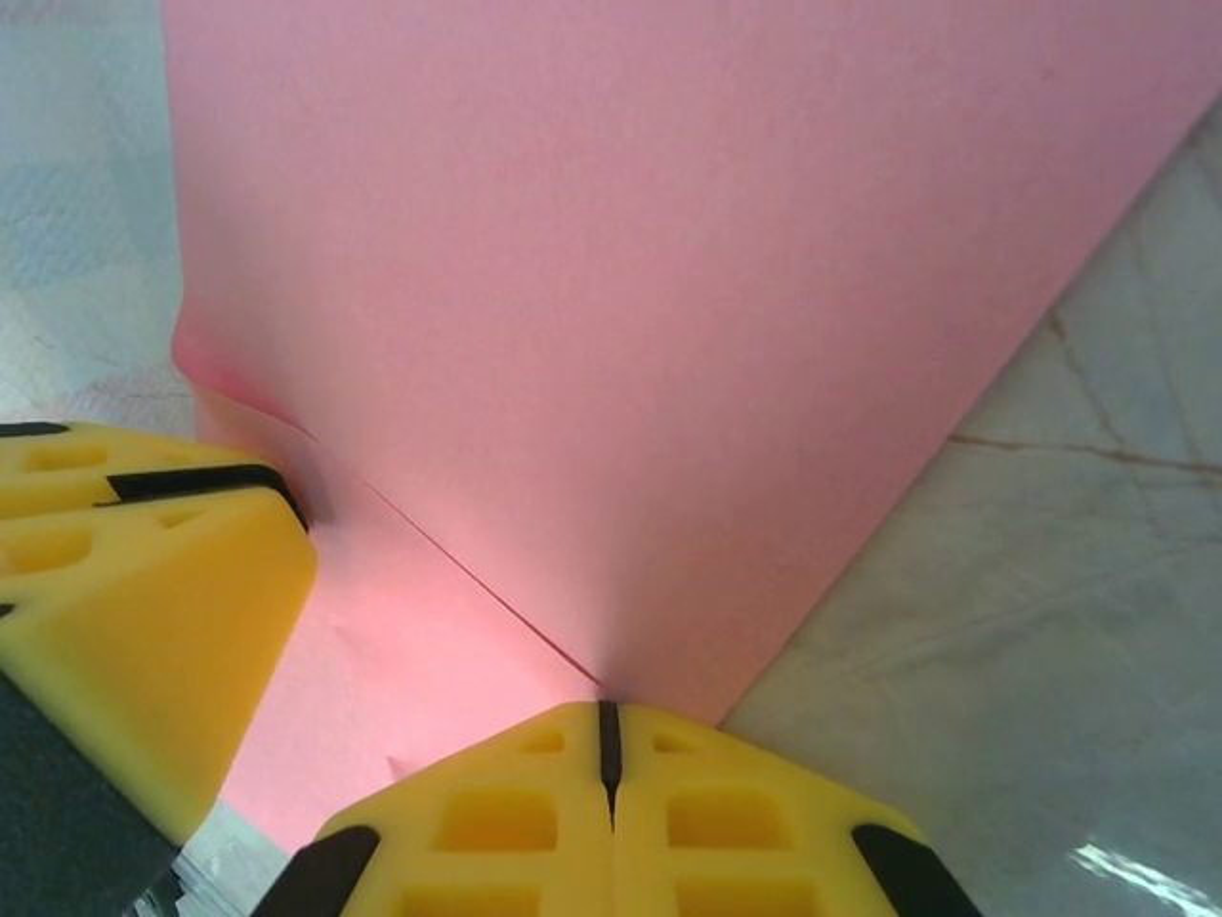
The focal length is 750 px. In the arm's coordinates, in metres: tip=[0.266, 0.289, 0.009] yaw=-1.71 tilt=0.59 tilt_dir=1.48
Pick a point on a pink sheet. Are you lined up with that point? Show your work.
Pink sheet: pixel (631, 291)
Spot straight below the gripper: (622, 733)
Error right in the picture ≈ 0.002 m
Error up in the picture ≈ 0.057 m
Picture right, in the arm's axes = (cos(yaw), sin(yaw)) = (cos(-1.71), sin(-1.71)) = (-0.139, -0.990)
Picture up, in the arm's axes = (-sin(yaw), cos(yaw)) = (0.990, -0.139)
Move = error right · picture right + error up · picture up = 0.002 · (-0.139, -0.990) + 0.057 · (0.990, -0.139) = (0.056, -0.010) m
New position = tip + move = (0.266, 0.289) + (0.056, -0.010) = (0.322, 0.279) m
Distance to move = √(0.056² + (-0.010)²) = 0.057 m
Lined up (within 0.02 m)? 0.057 ≥ 0.02, so no
